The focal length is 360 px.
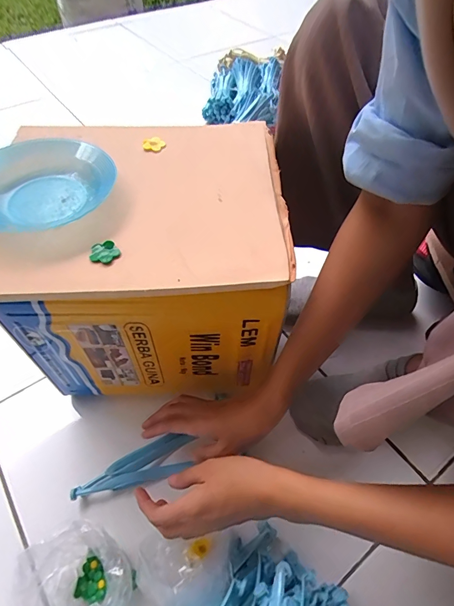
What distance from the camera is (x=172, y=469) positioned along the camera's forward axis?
1.397ft

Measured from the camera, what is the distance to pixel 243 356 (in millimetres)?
379

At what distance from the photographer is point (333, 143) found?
36.9 cm

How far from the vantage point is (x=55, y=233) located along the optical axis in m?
0.28

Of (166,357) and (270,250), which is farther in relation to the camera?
(166,357)

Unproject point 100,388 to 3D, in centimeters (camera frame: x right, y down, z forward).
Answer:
(-15.3, 10.4, 43.8)

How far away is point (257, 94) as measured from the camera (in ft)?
2.58

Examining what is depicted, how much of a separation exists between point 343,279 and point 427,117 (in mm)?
139

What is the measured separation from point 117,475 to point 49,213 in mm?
292

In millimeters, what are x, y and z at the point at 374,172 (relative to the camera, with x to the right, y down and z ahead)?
(113, -100, 277)

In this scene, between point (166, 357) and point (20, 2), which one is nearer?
point (166, 357)

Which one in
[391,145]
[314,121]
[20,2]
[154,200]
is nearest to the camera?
[391,145]

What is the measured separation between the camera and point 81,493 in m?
0.40

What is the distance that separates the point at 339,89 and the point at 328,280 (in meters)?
0.17

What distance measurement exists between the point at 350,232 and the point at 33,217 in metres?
0.28

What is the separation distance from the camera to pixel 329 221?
422mm

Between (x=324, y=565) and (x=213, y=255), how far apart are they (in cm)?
35.0

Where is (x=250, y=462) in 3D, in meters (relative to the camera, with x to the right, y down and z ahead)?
(0.021, 0.137, 0.310)

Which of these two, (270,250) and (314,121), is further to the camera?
(314,121)

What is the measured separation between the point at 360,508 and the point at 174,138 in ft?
1.25

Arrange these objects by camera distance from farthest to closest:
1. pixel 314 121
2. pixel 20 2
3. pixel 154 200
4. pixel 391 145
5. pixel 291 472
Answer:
pixel 20 2
pixel 314 121
pixel 154 200
pixel 291 472
pixel 391 145

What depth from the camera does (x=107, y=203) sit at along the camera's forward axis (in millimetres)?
299

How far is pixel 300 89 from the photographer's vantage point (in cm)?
34.9
